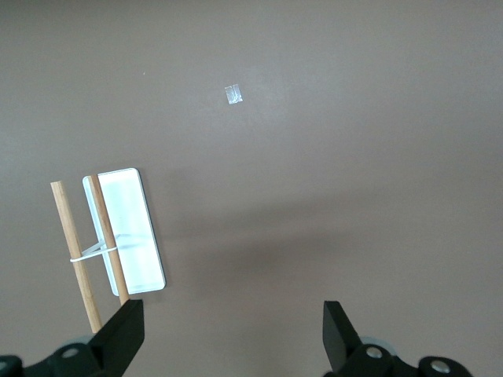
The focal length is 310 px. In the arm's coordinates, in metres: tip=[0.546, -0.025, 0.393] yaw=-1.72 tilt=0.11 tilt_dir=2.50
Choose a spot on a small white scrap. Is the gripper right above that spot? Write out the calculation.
Small white scrap: at (233, 92)
Spot straight below the gripper: (259, 186)
Gap right in the image ≈ -0.044 m
Gap up in the image ≈ 0.165 m
Image right, in the arm's axes = (cos(yaw), sin(yaw)) = (cos(-1.72), sin(-1.72)) = (-0.149, -0.989)
Image up, in the arm's axes = (-sin(yaw), cos(yaw)) = (0.989, -0.149)
Move = gap right × image right + gap up × image up = -0.044 × (-0.149, -0.989) + 0.165 × (0.989, -0.149) = (0.170, 0.019) m
Goal = tip + move = (0.546, -0.025) + (0.170, 0.019) = (0.716, -0.006) m
Length of the move = √(0.170² + 0.019²) = 0.171 m
Lined up (within 0.02 m)? 0.171 ≥ 0.02, so no
